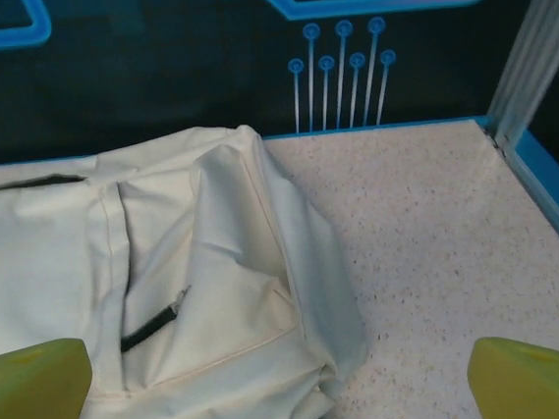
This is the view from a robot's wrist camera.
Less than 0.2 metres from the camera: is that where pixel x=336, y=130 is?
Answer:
no
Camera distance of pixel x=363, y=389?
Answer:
0.290 metres or so.
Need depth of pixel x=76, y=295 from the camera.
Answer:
Roughly 0.327 metres from the viewpoint.
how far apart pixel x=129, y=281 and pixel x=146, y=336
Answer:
It comes to 0.063 metres.
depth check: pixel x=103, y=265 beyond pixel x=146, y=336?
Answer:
yes
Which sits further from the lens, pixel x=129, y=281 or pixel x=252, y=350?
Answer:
Looks like pixel x=129, y=281.
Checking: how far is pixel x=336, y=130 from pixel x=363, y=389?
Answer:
roughly 0.343 metres
